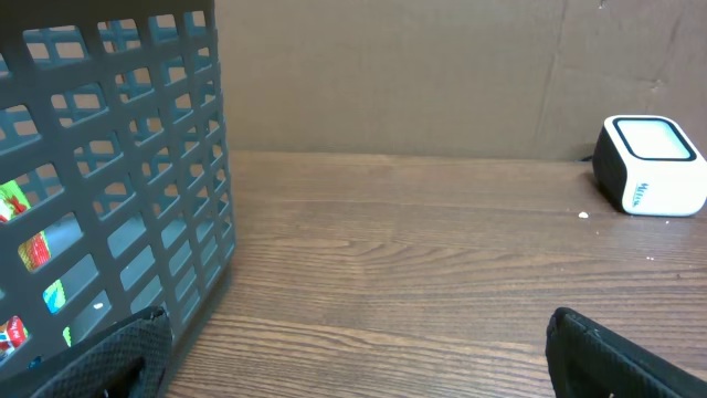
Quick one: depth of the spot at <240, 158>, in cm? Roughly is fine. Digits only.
63
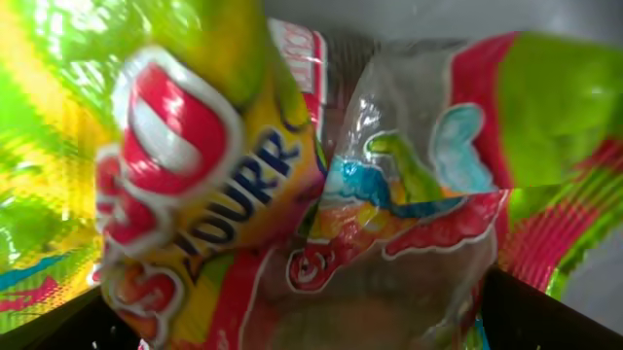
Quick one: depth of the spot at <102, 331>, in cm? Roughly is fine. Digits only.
7
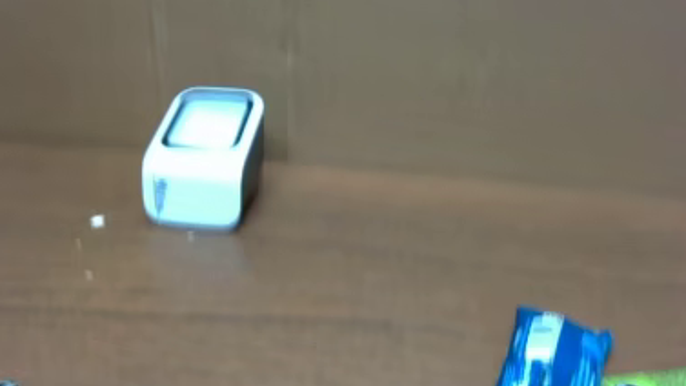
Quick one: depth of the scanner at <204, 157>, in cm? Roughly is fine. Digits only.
49
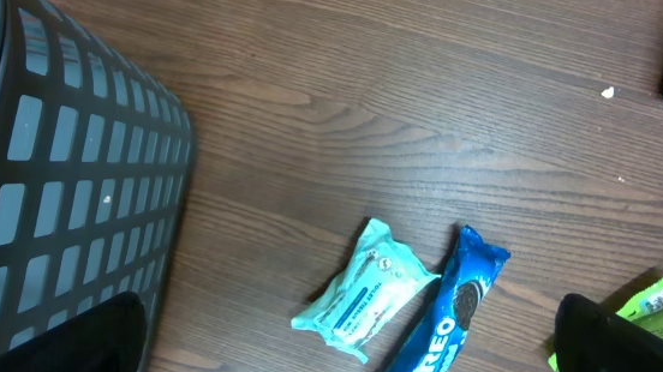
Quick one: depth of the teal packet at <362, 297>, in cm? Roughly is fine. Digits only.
36
